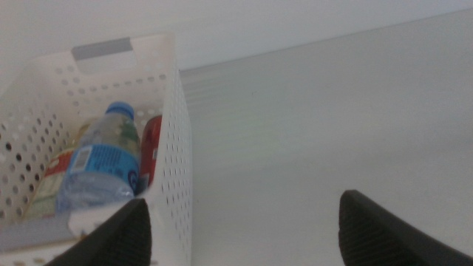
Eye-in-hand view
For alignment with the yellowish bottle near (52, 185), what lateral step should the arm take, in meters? left: 0.184 m
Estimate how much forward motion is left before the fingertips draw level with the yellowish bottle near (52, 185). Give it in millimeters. 190 mm
